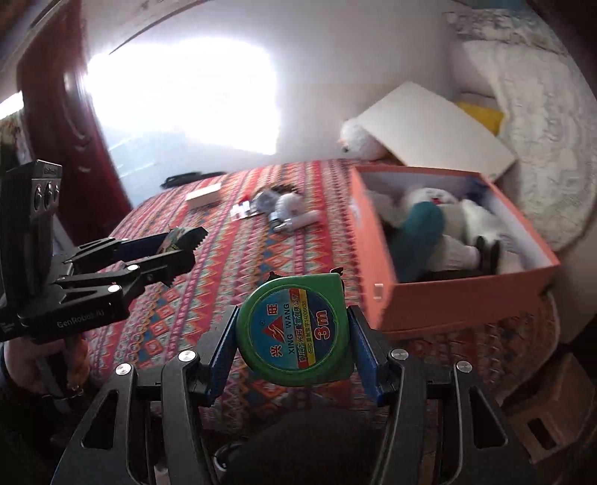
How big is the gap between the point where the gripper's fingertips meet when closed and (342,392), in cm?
19.2

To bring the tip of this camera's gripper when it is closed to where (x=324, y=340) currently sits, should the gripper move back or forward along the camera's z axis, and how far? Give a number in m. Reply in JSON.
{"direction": "back", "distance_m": 0.034}

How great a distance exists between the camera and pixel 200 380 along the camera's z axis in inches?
2.59

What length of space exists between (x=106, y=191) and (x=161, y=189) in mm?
447

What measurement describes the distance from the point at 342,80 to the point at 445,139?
45.2cm

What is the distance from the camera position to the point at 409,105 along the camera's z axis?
2.034 feet

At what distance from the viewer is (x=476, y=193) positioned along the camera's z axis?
1.334 feet

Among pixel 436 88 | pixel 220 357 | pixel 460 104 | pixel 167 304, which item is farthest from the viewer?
pixel 436 88

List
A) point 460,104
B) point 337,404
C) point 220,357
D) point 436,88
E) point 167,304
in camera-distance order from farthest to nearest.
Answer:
point 436,88, point 460,104, point 167,304, point 337,404, point 220,357

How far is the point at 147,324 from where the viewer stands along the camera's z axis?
1.212 feet

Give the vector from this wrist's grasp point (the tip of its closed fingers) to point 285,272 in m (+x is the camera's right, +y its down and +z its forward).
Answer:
(-0.016, -0.004, 0.295)

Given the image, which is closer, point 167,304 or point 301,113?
point 167,304

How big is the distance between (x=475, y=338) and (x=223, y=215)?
2.155 ft

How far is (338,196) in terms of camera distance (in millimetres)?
612

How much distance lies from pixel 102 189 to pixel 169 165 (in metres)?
0.559

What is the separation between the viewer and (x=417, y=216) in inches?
12.78

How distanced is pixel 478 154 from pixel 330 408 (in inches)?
28.62

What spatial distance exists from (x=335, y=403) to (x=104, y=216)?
1624 mm

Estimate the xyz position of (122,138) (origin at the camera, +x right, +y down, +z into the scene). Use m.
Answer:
(-0.867, -0.586, 0.809)

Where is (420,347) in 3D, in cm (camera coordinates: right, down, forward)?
(17.7, 13.0, 26.5)

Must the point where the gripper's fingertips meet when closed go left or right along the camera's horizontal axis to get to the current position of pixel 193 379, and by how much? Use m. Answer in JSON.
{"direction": "left", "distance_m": 0.036}

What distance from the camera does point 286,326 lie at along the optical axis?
9.8cm

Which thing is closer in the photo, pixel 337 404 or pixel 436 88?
pixel 337 404

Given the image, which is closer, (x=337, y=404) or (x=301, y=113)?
(x=337, y=404)

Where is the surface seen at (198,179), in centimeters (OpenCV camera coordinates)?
(-44.5, -35.0, 96.8)

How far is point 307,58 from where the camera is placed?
63.4cm

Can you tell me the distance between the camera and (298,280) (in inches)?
4.19
